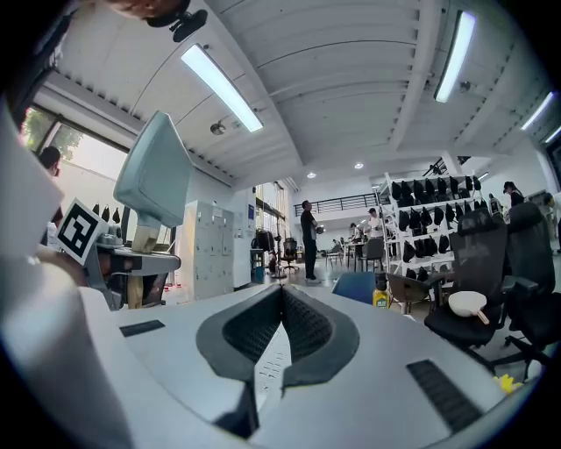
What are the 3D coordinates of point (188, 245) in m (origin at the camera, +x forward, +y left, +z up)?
(1.848, 1.502, -0.394)

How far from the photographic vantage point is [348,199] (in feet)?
14.136

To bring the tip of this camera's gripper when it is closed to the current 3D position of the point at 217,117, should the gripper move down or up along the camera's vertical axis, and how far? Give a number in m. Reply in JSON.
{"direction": "up", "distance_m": 1.585}

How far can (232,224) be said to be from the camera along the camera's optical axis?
2.668 meters

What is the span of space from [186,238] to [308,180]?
4131 mm

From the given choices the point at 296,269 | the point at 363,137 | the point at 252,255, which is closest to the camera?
the point at 363,137

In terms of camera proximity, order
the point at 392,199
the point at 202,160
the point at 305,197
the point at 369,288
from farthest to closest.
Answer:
the point at 305,197, the point at 202,160, the point at 392,199, the point at 369,288

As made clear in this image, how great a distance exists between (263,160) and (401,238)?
284.9 cm

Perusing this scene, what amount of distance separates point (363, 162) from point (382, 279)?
2.711m

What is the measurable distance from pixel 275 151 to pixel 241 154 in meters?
0.703

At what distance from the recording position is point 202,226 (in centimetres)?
197.5

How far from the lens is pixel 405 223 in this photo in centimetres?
137.6

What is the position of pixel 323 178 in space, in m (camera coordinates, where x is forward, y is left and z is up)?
(4.352, -1.415, 1.482)

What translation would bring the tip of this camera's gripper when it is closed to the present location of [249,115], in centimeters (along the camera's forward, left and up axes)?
(117.9, 37.3, 129.2)

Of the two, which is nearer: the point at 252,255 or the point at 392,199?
the point at 392,199

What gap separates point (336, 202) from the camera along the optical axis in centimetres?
445.6

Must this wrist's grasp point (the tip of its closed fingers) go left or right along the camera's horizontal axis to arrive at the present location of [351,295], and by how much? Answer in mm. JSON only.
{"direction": "right", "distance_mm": 528}

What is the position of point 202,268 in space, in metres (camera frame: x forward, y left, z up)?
(1.869, 1.260, -0.757)

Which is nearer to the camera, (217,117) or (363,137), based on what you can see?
(217,117)

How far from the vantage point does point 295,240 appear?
453.8cm

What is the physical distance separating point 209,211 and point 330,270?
338.1 cm

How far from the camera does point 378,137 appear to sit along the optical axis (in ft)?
6.313

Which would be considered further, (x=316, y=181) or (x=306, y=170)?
(x=316, y=181)

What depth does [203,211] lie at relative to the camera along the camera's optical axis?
203.9cm

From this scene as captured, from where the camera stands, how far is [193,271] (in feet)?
5.612

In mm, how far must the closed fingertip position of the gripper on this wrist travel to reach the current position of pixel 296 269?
4495

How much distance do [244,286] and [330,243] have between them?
333.8 cm
